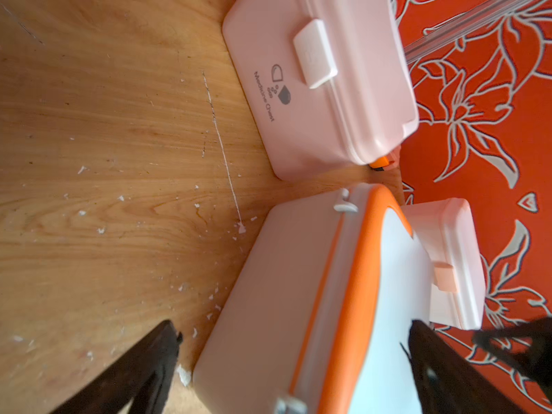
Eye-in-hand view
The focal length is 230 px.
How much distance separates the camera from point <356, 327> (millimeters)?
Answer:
150 millimeters
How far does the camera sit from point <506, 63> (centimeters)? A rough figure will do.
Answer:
50 centimeters
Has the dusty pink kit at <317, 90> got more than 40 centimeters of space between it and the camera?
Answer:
No
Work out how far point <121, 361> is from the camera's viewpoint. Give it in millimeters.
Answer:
76 millimeters
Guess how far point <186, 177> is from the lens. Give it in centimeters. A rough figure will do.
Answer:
25 centimeters
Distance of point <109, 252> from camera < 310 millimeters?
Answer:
Yes
